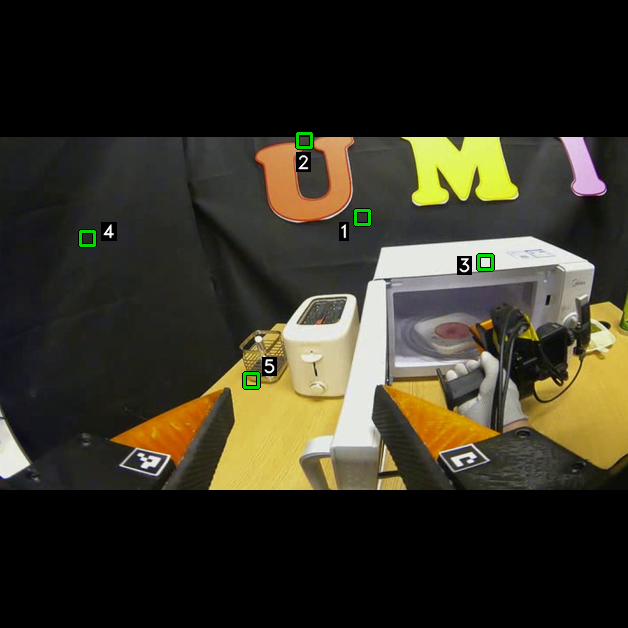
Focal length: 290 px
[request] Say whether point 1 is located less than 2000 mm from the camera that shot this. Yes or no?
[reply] yes
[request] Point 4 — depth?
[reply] 525 mm
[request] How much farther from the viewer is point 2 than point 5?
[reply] 98 mm
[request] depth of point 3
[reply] 419 mm
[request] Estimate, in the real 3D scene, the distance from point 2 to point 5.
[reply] 781 mm
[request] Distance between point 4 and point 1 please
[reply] 777 mm
